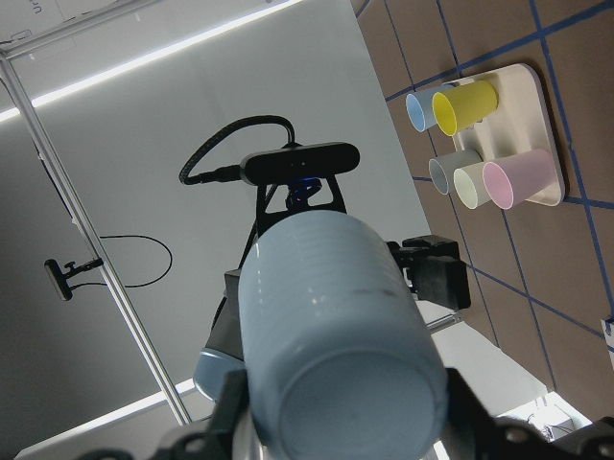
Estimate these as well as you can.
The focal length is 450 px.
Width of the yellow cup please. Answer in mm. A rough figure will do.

65

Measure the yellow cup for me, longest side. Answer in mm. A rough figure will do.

104

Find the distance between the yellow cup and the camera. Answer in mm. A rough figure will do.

733

